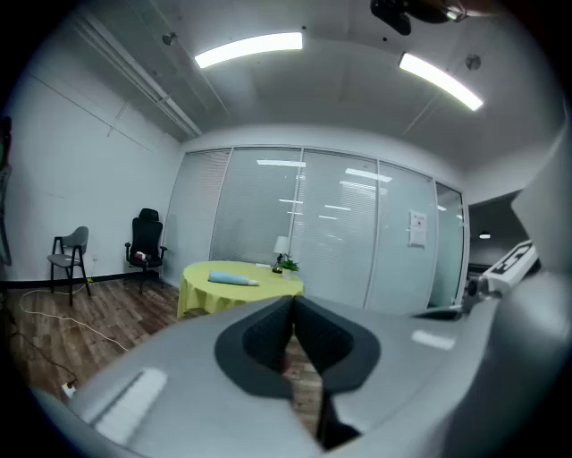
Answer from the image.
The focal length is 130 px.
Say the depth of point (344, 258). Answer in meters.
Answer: Roughly 1.56 m
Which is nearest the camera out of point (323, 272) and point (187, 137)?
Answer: Point (323, 272)
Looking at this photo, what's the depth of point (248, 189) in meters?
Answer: Roughly 1.79 m
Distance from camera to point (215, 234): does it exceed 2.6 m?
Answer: No
